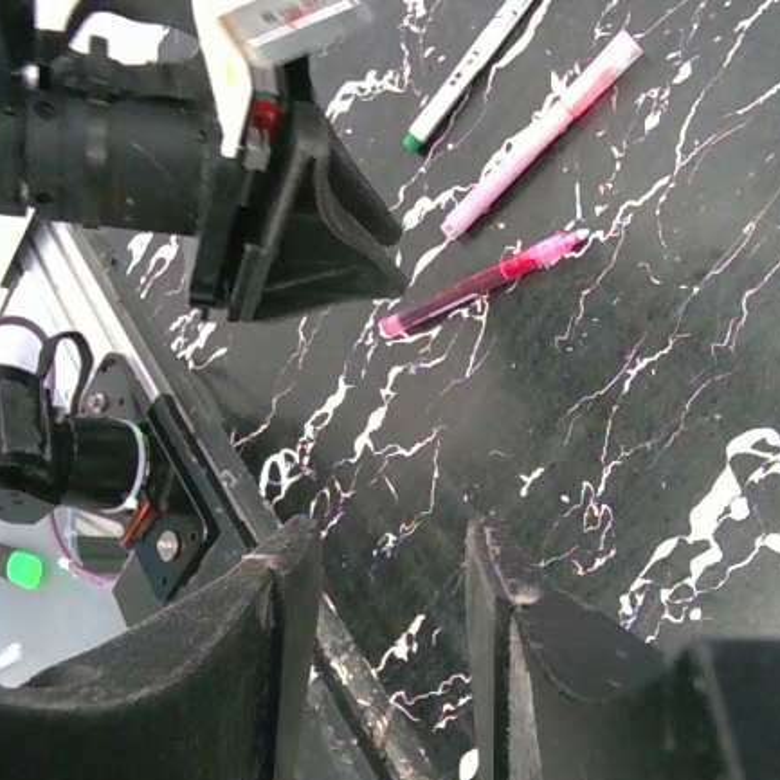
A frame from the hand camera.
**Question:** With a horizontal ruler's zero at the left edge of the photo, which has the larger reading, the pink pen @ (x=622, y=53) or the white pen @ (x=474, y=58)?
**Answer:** the pink pen

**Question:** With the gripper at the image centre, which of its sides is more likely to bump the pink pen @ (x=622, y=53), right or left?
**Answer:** right

